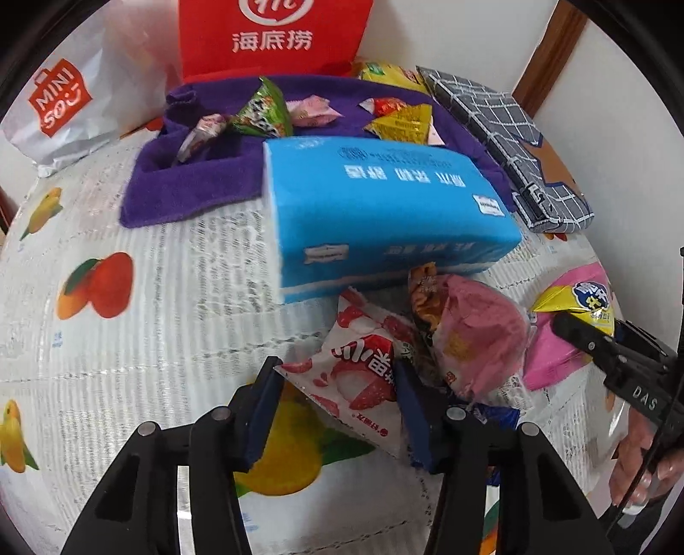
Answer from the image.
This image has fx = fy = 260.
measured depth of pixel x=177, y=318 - 0.13 metres.
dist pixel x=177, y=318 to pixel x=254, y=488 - 0.10 metres.
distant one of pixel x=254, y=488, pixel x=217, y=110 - Pixel x=217, y=110.
